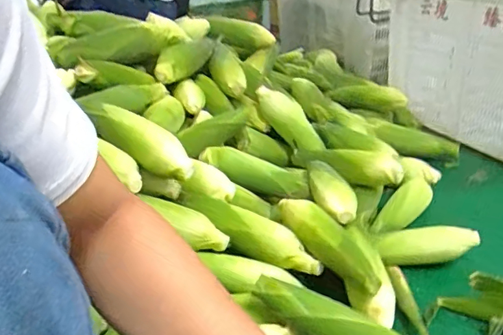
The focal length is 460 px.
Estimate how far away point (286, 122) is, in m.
1.002
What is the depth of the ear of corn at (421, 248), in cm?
78.2
